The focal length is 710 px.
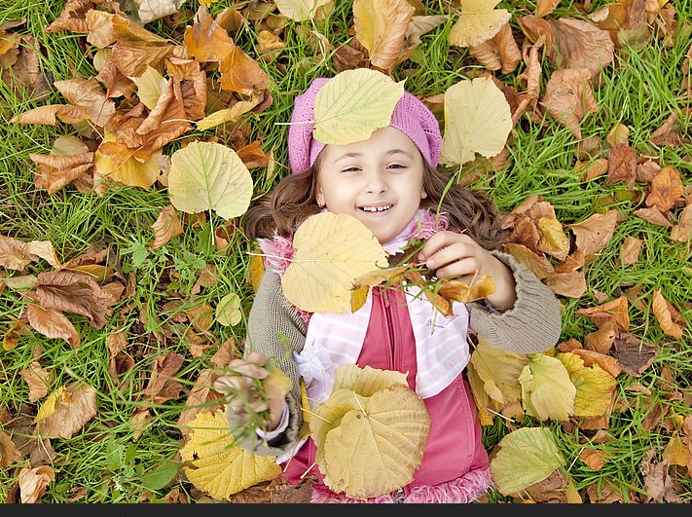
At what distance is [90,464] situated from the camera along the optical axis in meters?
2.19

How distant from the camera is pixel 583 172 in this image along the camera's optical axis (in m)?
2.31

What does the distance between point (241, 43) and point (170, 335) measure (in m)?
0.98

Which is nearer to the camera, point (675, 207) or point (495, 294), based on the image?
point (495, 294)

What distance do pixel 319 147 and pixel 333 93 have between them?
157 millimetres

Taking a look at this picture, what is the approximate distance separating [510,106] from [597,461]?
46.0 inches

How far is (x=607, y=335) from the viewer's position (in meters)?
2.25

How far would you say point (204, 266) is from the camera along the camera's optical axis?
225cm

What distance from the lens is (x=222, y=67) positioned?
2.19 metres

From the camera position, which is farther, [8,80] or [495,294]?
[8,80]

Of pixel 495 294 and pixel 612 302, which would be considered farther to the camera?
pixel 612 302

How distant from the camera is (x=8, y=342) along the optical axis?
2.19 meters

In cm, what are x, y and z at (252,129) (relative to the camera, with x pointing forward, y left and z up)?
(229, 30, 42)

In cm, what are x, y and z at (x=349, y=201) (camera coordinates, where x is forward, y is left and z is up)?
(192, -1, 16)

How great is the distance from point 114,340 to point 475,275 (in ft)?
3.89

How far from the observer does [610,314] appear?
7.44ft

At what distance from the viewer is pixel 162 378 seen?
7.26ft

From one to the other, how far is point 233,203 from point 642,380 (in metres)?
1.43

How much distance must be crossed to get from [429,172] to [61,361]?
50.5 inches

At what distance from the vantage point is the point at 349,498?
2.03 metres

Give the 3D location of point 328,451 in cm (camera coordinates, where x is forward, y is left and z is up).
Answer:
(187, 5, -51)
